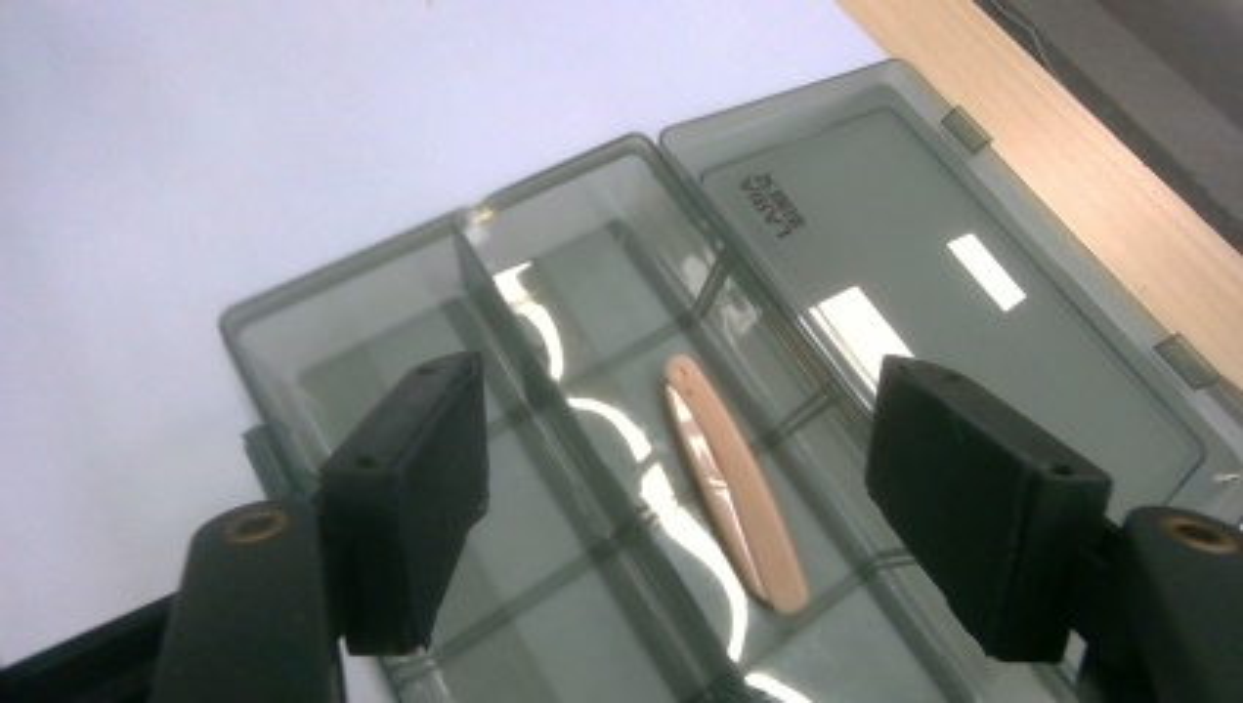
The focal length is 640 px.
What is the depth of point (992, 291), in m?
0.228
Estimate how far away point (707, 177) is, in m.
0.217
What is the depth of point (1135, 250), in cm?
26.5
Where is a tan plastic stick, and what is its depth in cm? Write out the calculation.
Pixel: (731, 481)
Edge pixels: (674, 357), (789, 611)
Size in pixels = √((789 − 674)² + (611 − 357)²) = 279 px
Real size ≈ 8.0 cm
Depth = focal length × real size ÷ size in pixels = 640 × 8.0 ÷ 279 = 18.4 cm
